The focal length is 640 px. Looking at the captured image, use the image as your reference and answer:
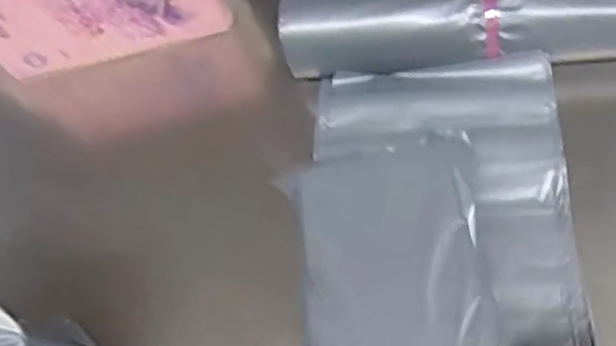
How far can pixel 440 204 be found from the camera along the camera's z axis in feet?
1.67

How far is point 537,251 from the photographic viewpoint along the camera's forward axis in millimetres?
564

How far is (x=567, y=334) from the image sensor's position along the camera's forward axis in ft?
1.71

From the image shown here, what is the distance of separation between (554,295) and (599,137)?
1.447 ft

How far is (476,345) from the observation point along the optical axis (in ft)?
1.41

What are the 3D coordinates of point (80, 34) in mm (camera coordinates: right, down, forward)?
(-225, -142, 778)

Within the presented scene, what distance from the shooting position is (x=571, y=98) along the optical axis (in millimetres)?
910

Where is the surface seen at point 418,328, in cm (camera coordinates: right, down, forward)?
(8.1, 11.2, 44.9)

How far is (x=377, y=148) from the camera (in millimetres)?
593

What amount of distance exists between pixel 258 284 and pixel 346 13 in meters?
0.30

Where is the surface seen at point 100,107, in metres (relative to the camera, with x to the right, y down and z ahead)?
(-0.240, -0.076, 0.896)

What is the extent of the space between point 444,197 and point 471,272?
0.07 meters

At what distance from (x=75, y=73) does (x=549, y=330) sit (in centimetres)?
62.8

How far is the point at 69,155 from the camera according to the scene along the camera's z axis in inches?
36.39

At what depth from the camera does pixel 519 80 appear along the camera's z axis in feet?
2.13

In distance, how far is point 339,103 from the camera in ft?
2.25

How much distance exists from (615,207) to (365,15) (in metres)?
0.50
